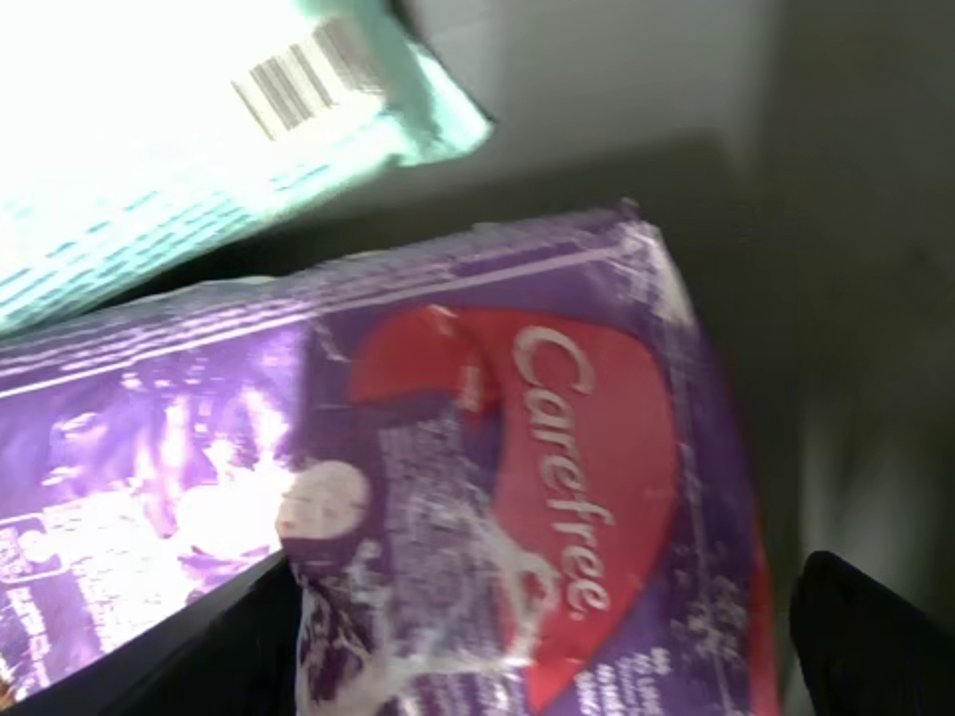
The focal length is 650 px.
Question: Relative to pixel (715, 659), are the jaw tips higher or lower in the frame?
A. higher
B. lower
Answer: A.

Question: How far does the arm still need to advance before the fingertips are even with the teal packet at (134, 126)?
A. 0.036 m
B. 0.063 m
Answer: A.

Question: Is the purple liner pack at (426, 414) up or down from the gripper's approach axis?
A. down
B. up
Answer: B.

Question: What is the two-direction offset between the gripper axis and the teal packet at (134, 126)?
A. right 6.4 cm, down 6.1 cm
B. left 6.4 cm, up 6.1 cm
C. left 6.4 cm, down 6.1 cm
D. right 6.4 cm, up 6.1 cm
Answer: B.

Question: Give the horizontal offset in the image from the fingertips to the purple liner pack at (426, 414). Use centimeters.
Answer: Left 1.6 cm

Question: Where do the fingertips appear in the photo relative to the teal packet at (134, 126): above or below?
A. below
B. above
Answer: A.

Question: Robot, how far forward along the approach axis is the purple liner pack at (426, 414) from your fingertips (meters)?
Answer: 0.006 m

